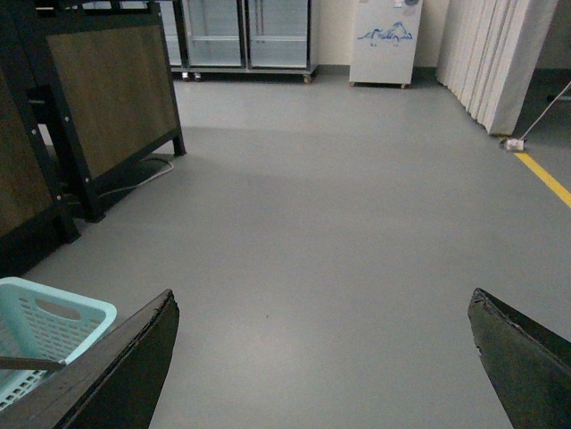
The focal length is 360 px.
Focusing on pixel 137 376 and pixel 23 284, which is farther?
pixel 23 284

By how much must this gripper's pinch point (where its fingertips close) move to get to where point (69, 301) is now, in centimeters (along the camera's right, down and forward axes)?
(-39.8, 12.6, 53.3)

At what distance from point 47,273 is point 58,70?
0.58 meters

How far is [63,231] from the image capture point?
110.7cm

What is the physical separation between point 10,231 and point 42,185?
150mm

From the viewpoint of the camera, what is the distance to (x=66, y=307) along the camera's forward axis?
647 mm

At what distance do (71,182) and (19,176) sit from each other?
212 millimetres

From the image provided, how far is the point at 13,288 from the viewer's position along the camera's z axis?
2.140 ft

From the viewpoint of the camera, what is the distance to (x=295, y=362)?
2.481ft

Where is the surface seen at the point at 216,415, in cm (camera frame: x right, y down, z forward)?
(-13.0, 36.6, 65.7)

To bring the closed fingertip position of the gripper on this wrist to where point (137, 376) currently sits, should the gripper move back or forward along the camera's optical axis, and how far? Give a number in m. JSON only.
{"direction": "back", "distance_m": 0.022}

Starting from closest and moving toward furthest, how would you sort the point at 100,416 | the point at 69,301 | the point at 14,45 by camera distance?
the point at 100,416 < the point at 69,301 < the point at 14,45

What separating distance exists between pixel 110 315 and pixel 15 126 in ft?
2.10

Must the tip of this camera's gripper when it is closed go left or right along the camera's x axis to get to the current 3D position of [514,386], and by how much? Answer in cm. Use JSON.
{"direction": "right", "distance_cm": 4.5}

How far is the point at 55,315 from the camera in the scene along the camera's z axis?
65.8 cm

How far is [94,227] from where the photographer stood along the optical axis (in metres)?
1.23

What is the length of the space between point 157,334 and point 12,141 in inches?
42.60

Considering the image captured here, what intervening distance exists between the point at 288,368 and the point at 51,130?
96.1 centimetres

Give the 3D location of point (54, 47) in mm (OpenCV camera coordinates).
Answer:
(-651, -481, 991)

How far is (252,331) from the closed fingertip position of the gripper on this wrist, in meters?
0.78

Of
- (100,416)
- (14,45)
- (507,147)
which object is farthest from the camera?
(507,147)

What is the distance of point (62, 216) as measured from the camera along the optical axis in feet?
3.52

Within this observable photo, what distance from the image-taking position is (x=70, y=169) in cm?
111.2

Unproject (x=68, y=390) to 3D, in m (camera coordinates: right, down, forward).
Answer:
(-0.039, 0.031, 0.063)

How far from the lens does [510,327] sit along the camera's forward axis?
81 millimetres

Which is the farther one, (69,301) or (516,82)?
(516,82)

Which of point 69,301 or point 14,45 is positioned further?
point 14,45
